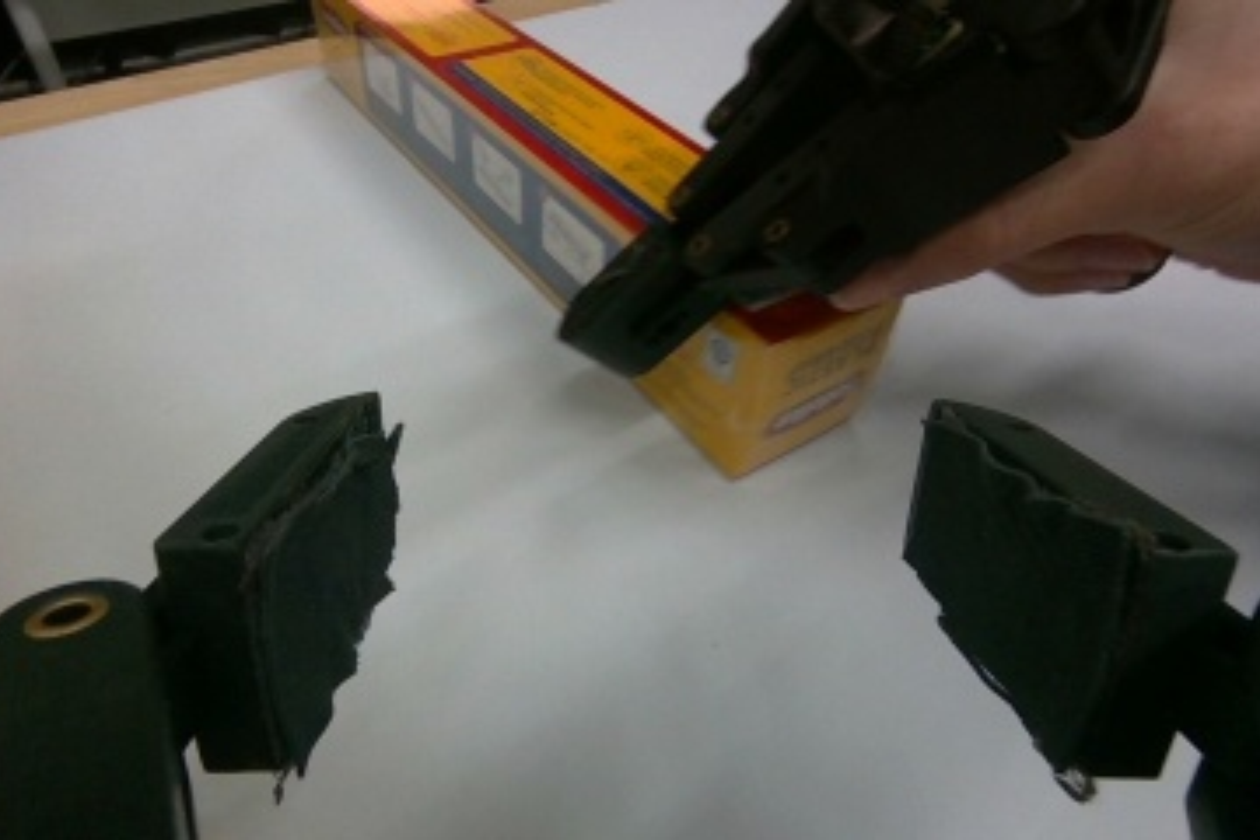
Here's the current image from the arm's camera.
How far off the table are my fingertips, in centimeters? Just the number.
8.6
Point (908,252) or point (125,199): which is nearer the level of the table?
point (125,199)
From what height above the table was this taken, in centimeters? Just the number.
17.3
